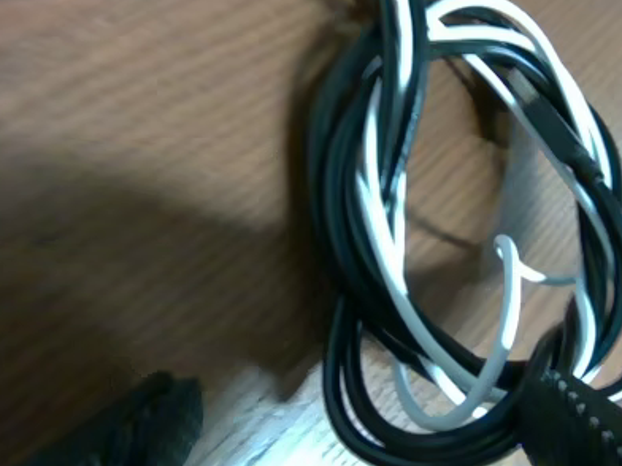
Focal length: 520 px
distance camera point <340, 417> Roughly 10.9 cm.
I'm trying to figure out how much farther back point <451, 219> is than point <97, 183>. Any idea? About 4.5 cm further away.
Tell me the distance from the viewpoint to point <76, 275>. Roughly 10.3 cm.
What's nearer the camera in this picture, point <478, 29> or point <18, 18>? Point <18, 18> is nearer the lens.
Depth of point <194, 133> from the viewer? About 11.7 cm from the camera.
Any idea how far point <18, 18> is from point <451, 219>? I get 11.6 cm.
What distance separates point <478, 29> from point <97, 183>? 10.5 cm
